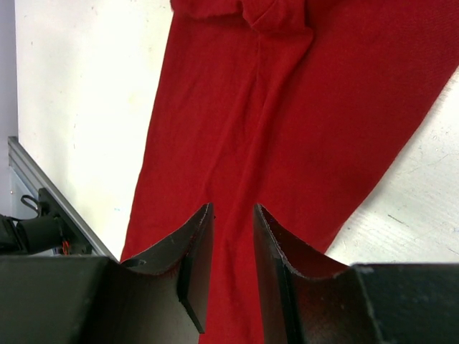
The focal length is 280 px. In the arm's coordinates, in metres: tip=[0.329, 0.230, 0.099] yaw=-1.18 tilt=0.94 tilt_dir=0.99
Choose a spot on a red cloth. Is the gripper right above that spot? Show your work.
Red cloth: at (290, 100)
Going straight down, the gripper lands at: (300, 187)
Offset right in the picture ≈ -0.007 m
Offset up in the picture ≈ 0.065 m
Picture right, in the arm's axes = (cos(yaw), sin(yaw)) = (cos(-1.18), sin(-1.18)) = (0.381, -0.925)
Picture up, in the arm's axes = (-sin(yaw), cos(yaw)) = (0.925, 0.381)
Move = offset right × picture right + offset up × picture up = -0.007 × (0.381, -0.925) + 0.065 × (0.925, 0.381) = (0.057, 0.031) m
Target = tip + move = (0.329, 0.230) + (0.057, 0.031) = (0.386, 0.261) m
Distance to move = √(0.057² + 0.031²) = 0.065 m
Lined up (within 0.02 m)? 0.065 ≥ 0.02, so no
